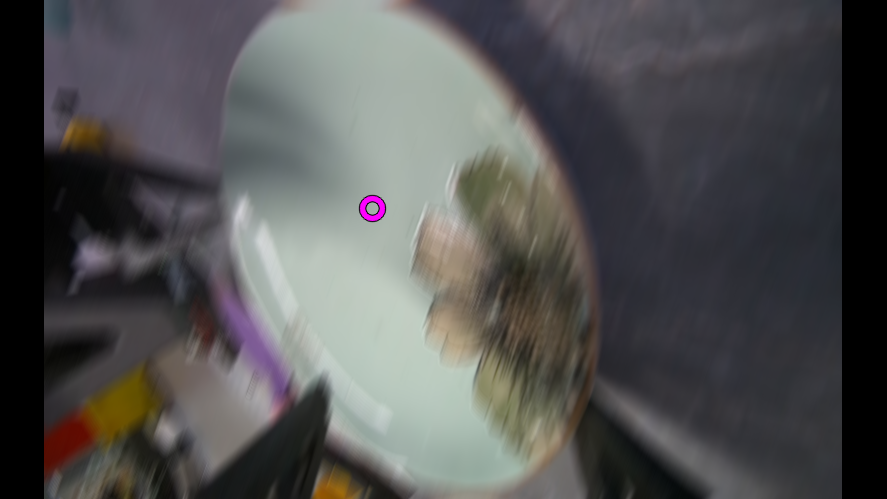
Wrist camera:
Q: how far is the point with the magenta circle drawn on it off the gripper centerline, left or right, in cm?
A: left: 3.1 cm
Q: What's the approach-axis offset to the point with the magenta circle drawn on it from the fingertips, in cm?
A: 5.4 cm
